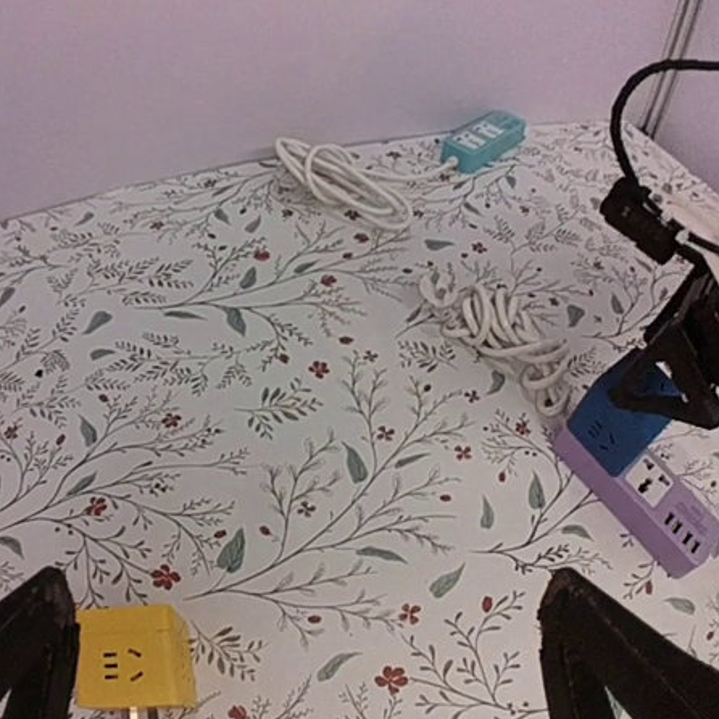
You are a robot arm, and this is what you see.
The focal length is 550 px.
> Which side of the yellow cube plug needs a block so the purple power strip can't slide sideways into it, left or right, from the camera's view?
right
> Turn the image a quarter turn counterclockwise. Which of the purple power strip or the yellow cube plug would then be further left?
the purple power strip
> After mirroring the image left-to-right, would the purple power strip sit to the right or left of the yellow cube plug?
left
> A graduated filter darkens the photo progressively toward its top edge. Which of the yellow cube plug or the purple power strip gets darkened more?
the purple power strip
